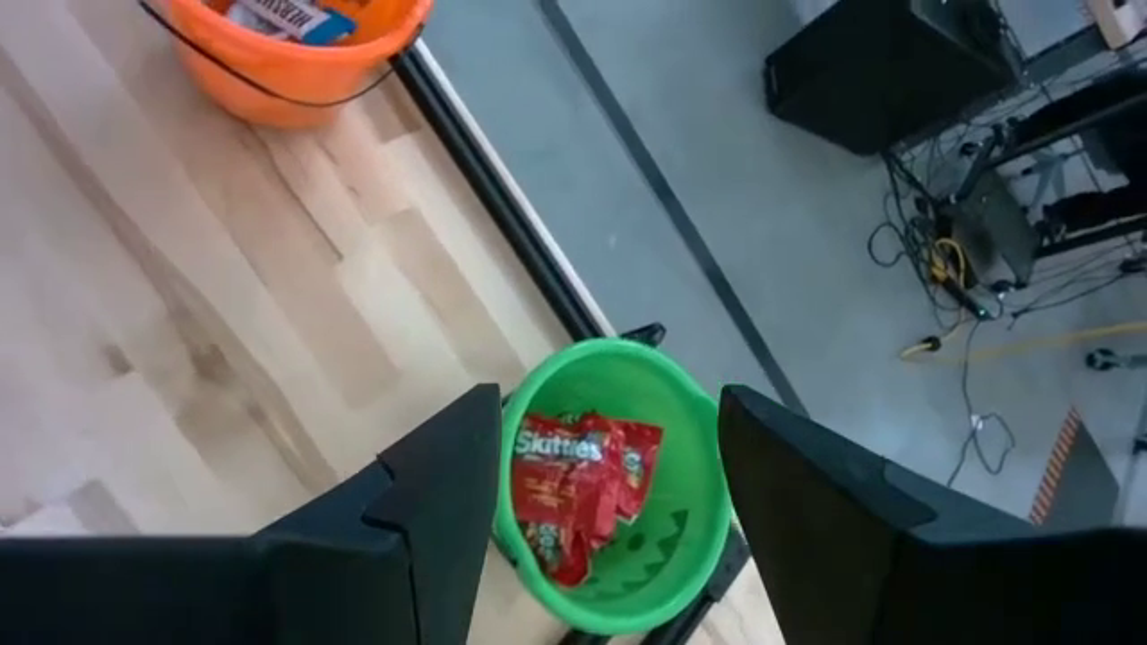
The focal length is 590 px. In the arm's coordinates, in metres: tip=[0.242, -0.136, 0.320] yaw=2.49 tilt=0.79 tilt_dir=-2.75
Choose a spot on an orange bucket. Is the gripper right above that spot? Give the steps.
Orange bucket: pixel (276, 81)
Where the gripper would land: (361, 476)
Gap right in the picture ≈ -0.084 m
Gap up in the picture ≈ 0.216 m
Picture right, in the arm's axes = (cos(yaw), sin(yaw)) = (cos(2.49), sin(2.49)) = (-0.795, 0.606)
Picture up, in the arm's axes = (-sin(yaw), cos(yaw)) = (-0.606, -0.795)
Move = gap right * picture right + gap up * picture up = -0.084 * (-0.795, 0.606) + 0.216 * (-0.606, -0.795) = (-0.064, -0.223) m
Goal = tip + move = (0.242, -0.136) + (-0.064, -0.223) = (0.178, -0.359) m
Distance to move = sqrt((-0.064)^2 + (-0.223)^2) = 0.232 m
Lined up (within 0.02 m)? 0.232 >= 0.02, so no
